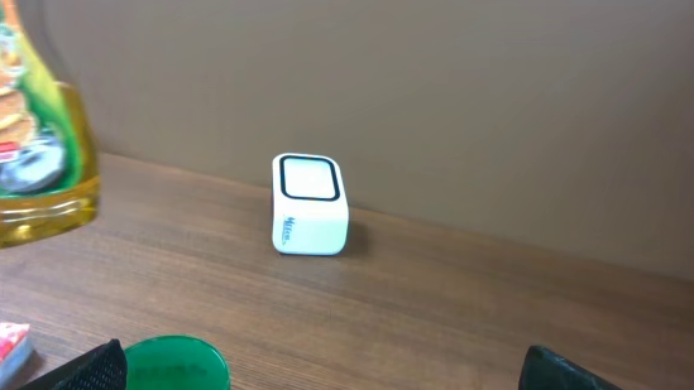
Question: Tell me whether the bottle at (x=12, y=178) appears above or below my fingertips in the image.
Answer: above

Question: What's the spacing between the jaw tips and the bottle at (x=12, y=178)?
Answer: approx 152 mm

